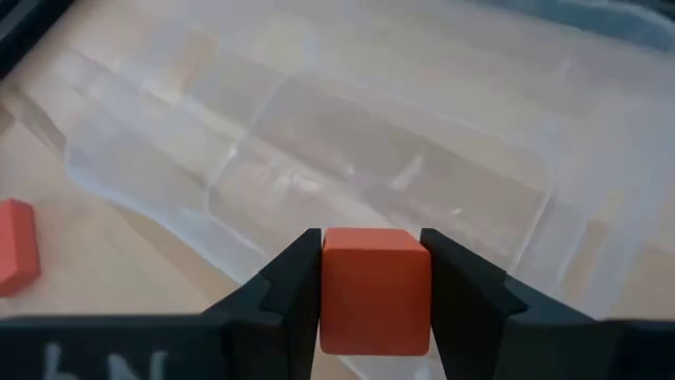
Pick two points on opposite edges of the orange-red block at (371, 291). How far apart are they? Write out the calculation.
True span ≈ 2.8 cm
Opposite edges: (321, 290), (430, 293)
Apparent span = √((430 − 321)² + (293 − 290)²) = 109 px
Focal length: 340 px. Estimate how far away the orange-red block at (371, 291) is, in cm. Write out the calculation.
Depth = focal length × true span / apparent span = 340 × 2.8 / 109 = 8.7 cm
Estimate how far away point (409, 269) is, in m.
0.086
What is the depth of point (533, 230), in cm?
16.1
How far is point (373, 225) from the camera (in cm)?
18.1
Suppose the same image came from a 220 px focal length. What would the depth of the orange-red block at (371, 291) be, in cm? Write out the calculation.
Depth = focal length × true span / apparent span = 220 × 2.8 / 109 = 5.7 cm
